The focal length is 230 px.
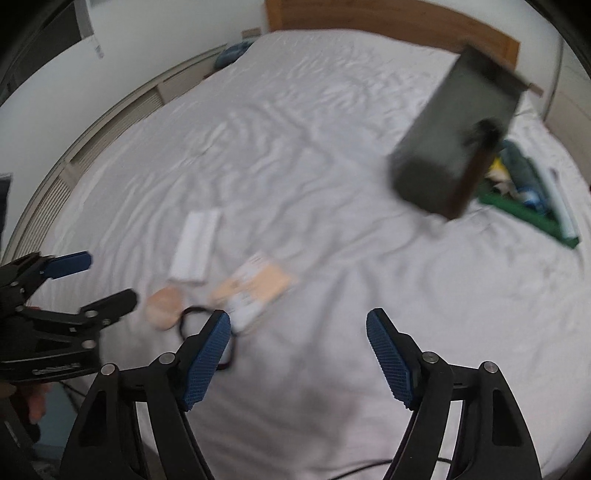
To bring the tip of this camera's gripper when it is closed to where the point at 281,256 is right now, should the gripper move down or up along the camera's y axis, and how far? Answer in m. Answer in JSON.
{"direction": "up", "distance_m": 0.033}

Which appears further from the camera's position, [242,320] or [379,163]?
[379,163]

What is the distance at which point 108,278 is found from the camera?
21.0 centimetres

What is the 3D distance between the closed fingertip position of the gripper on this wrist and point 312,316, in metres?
0.051

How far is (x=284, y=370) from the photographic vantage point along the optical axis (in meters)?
0.156

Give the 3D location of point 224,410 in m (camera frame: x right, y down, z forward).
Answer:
(-0.057, 0.122, 0.140)

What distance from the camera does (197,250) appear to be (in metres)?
0.221

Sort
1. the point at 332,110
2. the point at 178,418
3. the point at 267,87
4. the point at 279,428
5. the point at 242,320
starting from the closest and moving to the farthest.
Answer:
the point at 178,418 → the point at 279,428 → the point at 242,320 → the point at 332,110 → the point at 267,87

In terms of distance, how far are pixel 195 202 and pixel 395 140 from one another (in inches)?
11.53

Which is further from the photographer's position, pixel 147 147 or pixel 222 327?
pixel 147 147

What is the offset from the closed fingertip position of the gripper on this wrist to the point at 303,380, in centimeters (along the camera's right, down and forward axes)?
(0.2, 5.8, 2.2)

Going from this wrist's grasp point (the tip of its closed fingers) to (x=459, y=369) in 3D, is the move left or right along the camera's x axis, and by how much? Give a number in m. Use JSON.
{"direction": "right", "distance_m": 0.059}

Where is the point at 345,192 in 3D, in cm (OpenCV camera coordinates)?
(5.2, -6.5, 24.2)

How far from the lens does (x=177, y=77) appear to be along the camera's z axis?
93.9 centimetres

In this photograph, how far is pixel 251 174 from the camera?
0.897ft

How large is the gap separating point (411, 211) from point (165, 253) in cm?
27.1

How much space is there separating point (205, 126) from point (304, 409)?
17.85 inches

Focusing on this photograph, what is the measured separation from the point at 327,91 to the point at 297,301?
0.453 meters

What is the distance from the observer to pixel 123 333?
0.573 ft

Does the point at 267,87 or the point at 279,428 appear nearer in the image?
the point at 279,428

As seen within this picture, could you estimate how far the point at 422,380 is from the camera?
6.1 centimetres

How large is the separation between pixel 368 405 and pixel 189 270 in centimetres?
19.9

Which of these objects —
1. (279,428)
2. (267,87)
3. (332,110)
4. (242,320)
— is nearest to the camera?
(279,428)

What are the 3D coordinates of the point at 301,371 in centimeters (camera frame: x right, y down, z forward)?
(0.2, 8.8, 15.5)

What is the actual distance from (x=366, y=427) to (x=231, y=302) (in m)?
0.149

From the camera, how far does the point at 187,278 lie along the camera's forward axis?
205 mm

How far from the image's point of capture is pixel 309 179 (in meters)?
0.258
